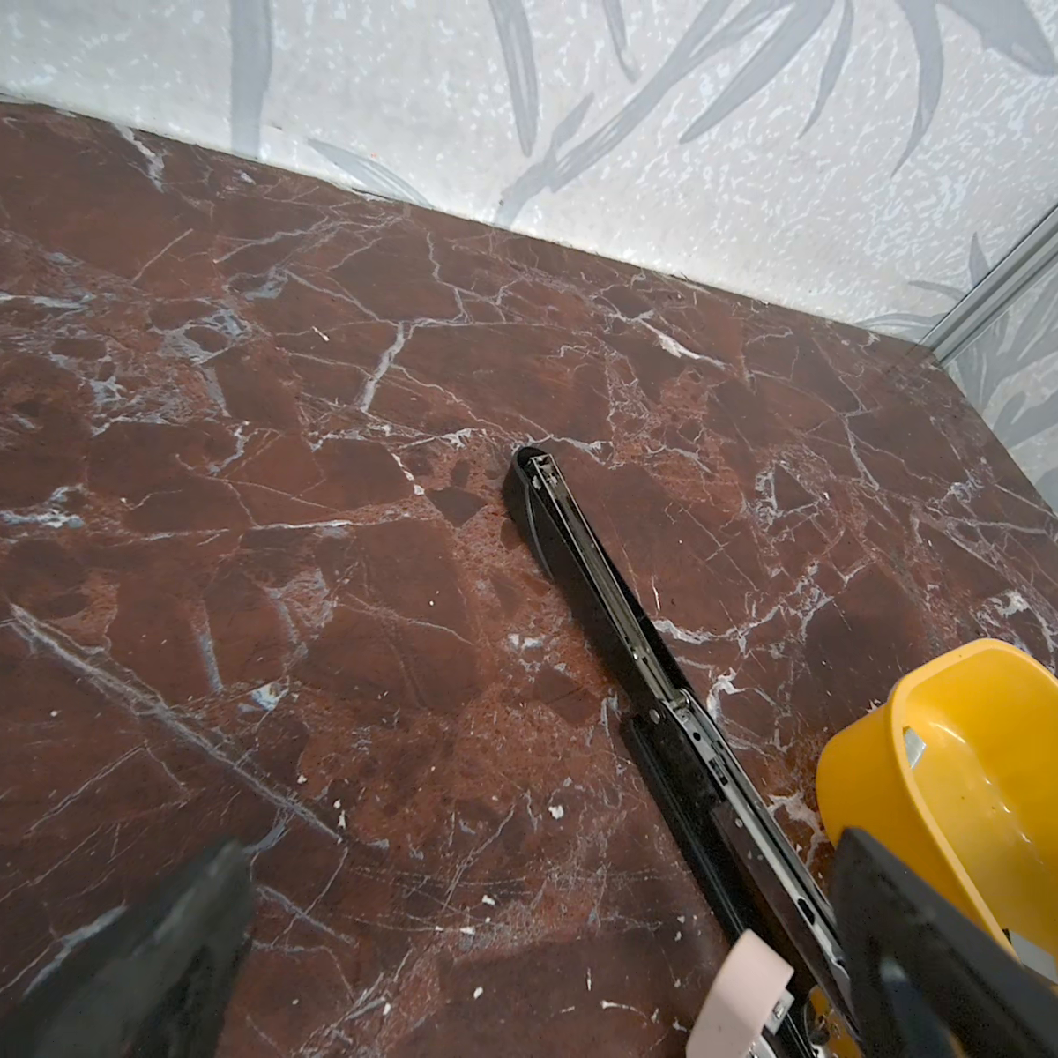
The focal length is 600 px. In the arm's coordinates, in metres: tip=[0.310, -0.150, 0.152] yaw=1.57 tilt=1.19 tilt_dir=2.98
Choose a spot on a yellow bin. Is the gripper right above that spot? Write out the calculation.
Yellow bin: pixel (979, 773)
Spot straight below the gripper: (369, 965)
Offset right in the image ≈ 0.340 m
Offset up in the image ≈ 0.095 m
Image right, in the arm's axes = (cos(yaw), sin(yaw)) = (cos(1.57), sin(1.57)) = (0.001, 1.000)
Image up, in the arm's axes = (-sin(yaw), cos(yaw)) = (-1.000, 0.001)
Move = offset right × image right + offset up × image up = 0.340 × (0.001, 1.000) + 0.095 × (-1.000, 0.001) = (-0.095, 0.340) m
Target = tip + move = (0.310, -0.150) + (-0.095, 0.340) = (0.215, 0.190) m
Length of the move = √((-0.095)² + 0.340²) = 0.353 m
Lined up (within 0.02 m)? 0.353 ≥ 0.02, so no
